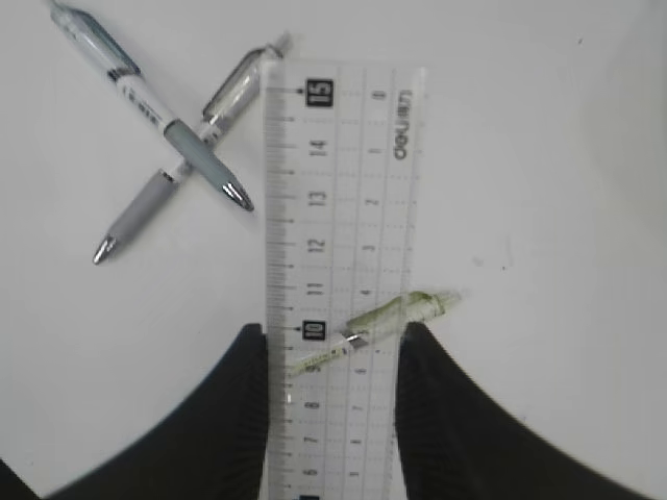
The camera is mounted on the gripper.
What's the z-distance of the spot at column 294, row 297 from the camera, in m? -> Roughly 0.111 m.
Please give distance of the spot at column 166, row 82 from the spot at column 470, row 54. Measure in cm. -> Straight line: 16.3 cm.
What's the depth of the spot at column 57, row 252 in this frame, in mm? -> Maybe 259 mm.
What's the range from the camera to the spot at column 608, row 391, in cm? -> The depth is 27.4 cm.
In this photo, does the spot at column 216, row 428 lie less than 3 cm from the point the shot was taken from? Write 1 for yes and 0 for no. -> 0
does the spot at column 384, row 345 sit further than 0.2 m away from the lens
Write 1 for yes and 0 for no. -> 0
